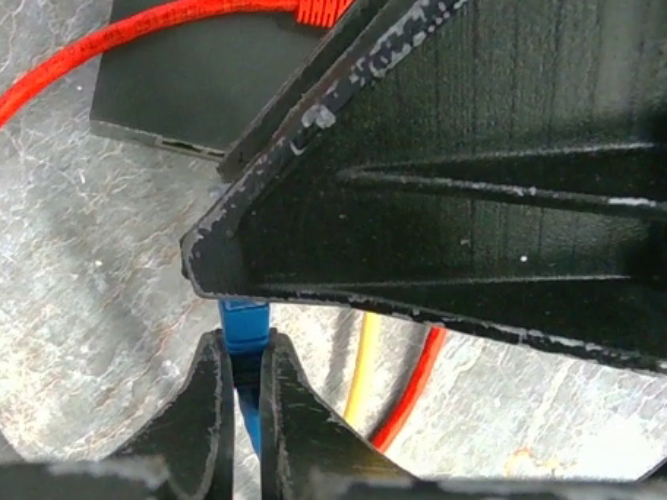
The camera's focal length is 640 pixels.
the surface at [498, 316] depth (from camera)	9.8cm
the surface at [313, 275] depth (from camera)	10.7cm
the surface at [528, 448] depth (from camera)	25.3cm
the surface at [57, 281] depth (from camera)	19.4cm
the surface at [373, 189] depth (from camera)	9.6cm
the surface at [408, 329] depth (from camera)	23.6cm
